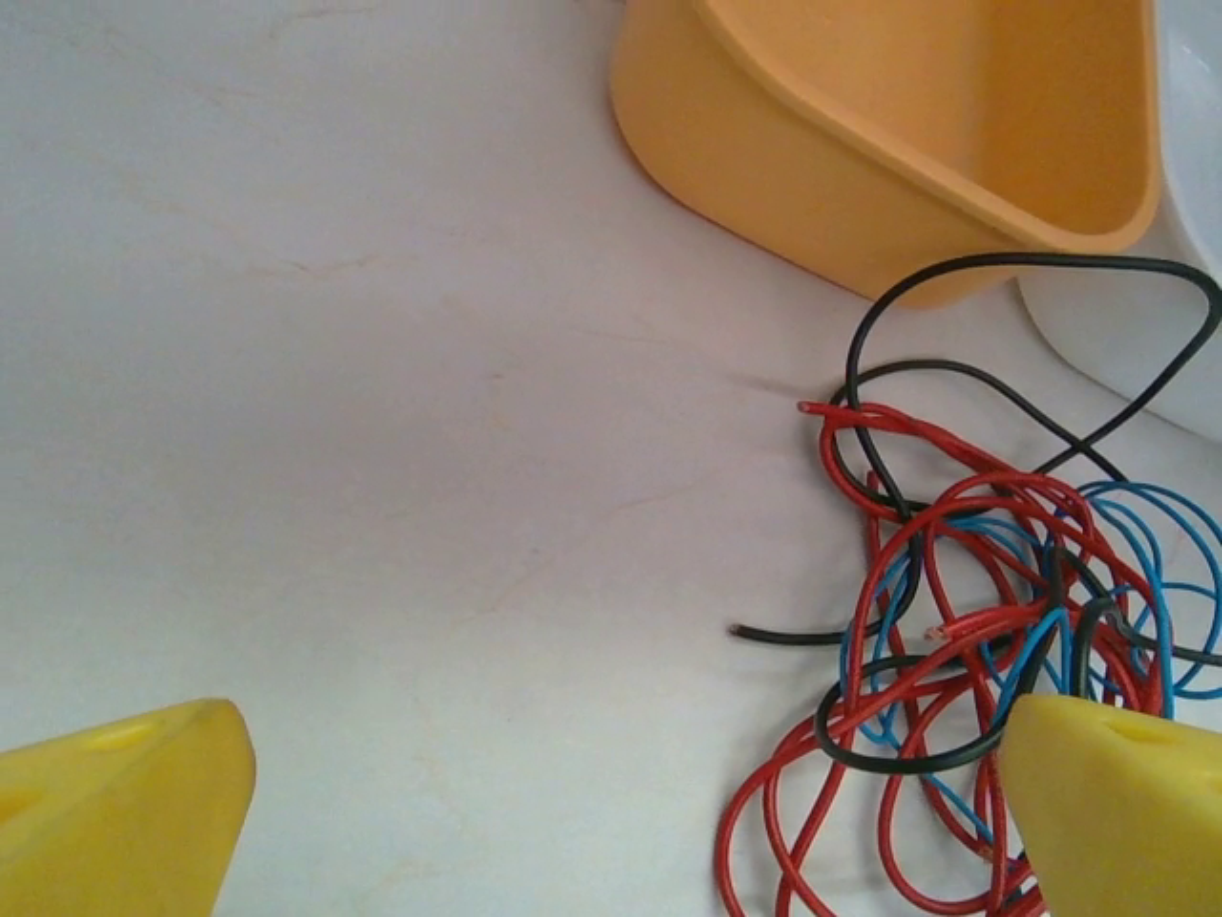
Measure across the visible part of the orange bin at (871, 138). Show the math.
Physical size ~ 15.3 cm
Opposite edges: (632, 149), (1156, 149)
Apparent size = 1156 - 632 = 524 px
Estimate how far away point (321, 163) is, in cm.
18.5
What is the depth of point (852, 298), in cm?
24.5
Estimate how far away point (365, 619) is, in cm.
16.2
